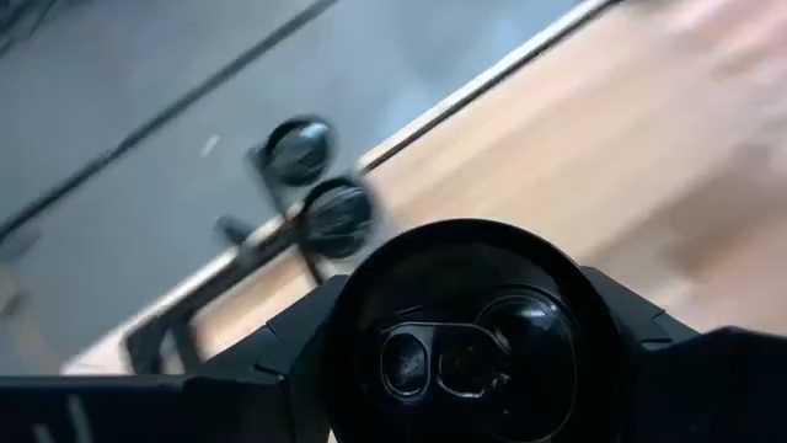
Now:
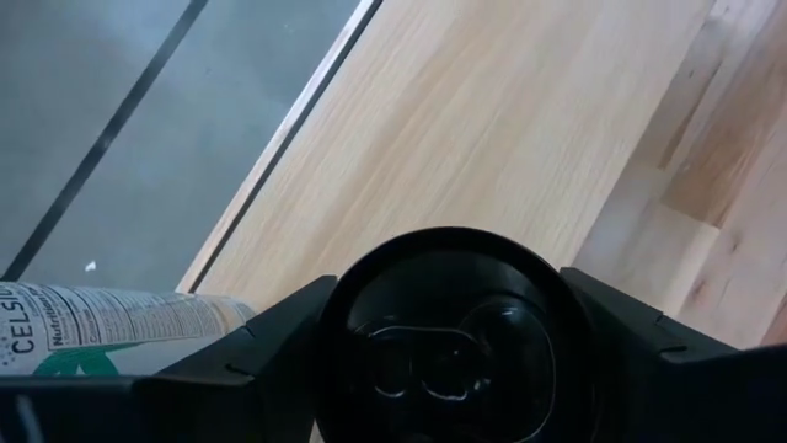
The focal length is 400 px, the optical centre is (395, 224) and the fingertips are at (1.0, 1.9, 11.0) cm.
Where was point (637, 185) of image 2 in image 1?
[639, 247]
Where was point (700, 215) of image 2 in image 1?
[686, 271]
